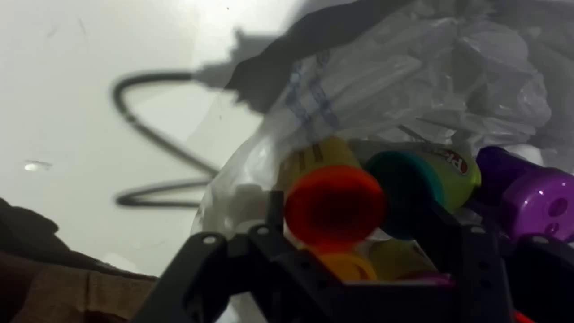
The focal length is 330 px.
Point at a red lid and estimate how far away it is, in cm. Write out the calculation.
Position in the image: (335, 204)
Edges: (292, 232), (376, 181)
Apparent size = sqrt((376 - 292)**2 + (232 - 181)**2) = 98 px
Physical size ~ 4.6 cm
Distance from the camera = focal length * physical size / apparent size = 330 * 4.6 / 98 = 15.5 cm
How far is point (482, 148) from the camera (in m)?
0.194
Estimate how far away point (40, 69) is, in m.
0.190
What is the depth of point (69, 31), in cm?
18.3
